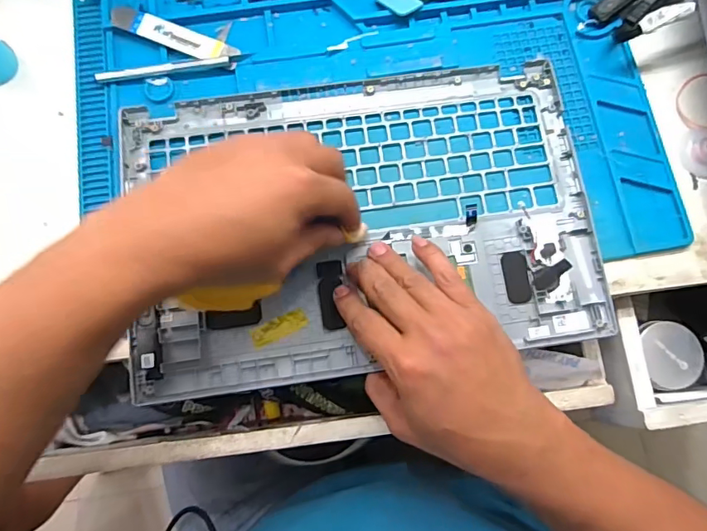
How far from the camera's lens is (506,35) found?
42.7cm

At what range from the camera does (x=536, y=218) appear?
1.254 feet

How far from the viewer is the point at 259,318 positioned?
0.368 metres

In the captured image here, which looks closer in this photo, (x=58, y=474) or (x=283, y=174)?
(x=283, y=174)

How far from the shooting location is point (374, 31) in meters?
0.425

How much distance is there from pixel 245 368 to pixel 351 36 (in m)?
0.295

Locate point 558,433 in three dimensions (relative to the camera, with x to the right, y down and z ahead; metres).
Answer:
(0.125, 0.103, 0.291)

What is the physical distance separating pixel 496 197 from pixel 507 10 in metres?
0.181

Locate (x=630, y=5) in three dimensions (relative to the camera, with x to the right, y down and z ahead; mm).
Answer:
(246, -231, 421)

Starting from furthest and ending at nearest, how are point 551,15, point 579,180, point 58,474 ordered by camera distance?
point 551,15
point 579,180
point 58,474

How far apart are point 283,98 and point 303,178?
167mm

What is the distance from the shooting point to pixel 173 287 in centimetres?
25.8

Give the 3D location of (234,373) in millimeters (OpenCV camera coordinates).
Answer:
(-88, 80, 361)

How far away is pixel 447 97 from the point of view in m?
0.410

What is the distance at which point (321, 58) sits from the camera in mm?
418

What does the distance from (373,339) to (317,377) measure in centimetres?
7.5

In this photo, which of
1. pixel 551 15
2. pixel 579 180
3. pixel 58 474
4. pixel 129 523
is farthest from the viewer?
pixel 129 523

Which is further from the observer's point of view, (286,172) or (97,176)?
(97,176)

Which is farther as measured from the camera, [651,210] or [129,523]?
[129,523]

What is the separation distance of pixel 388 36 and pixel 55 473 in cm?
42.6

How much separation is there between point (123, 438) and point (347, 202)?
306 millimetres

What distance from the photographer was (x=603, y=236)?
37.9 cm

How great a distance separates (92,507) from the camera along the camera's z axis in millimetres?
1048
